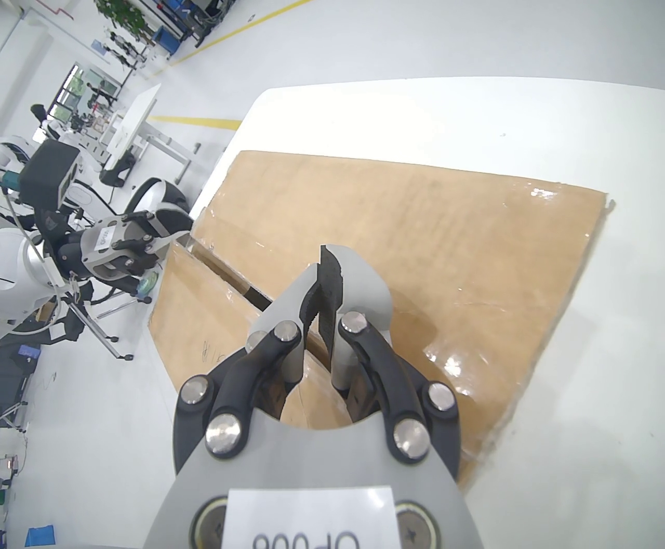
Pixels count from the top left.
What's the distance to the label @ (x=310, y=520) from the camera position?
4.4 centimeters
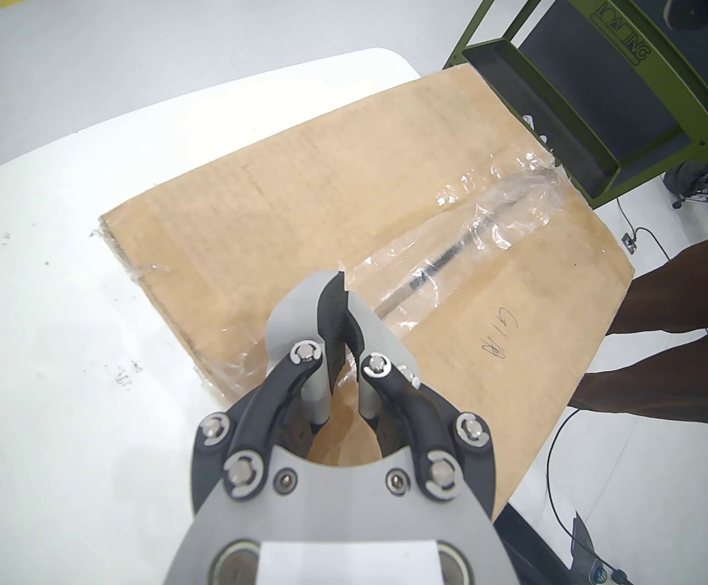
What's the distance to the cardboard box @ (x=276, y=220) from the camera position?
14.2 centimeters
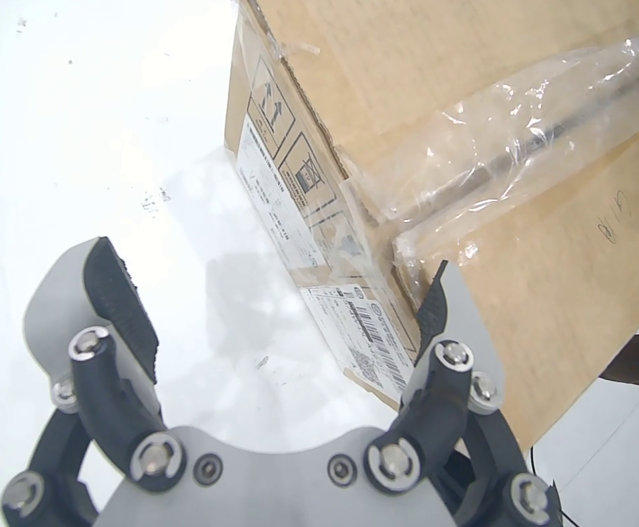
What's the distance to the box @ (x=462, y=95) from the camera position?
15.2 centimeters
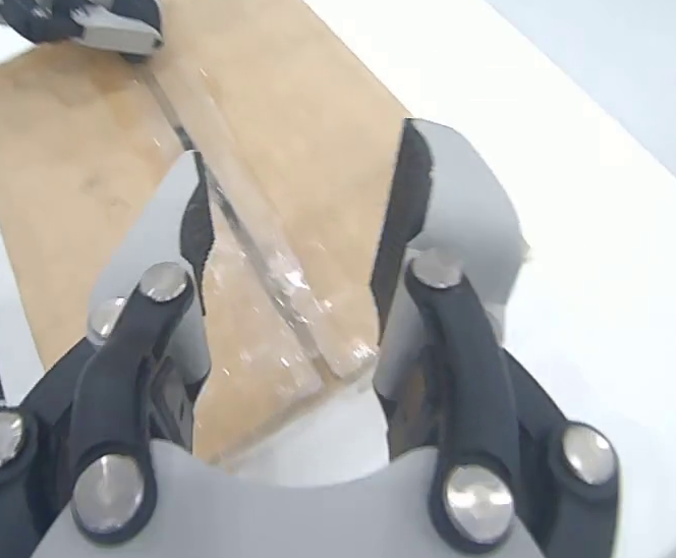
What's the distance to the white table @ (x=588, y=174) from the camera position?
44.5 centimeters
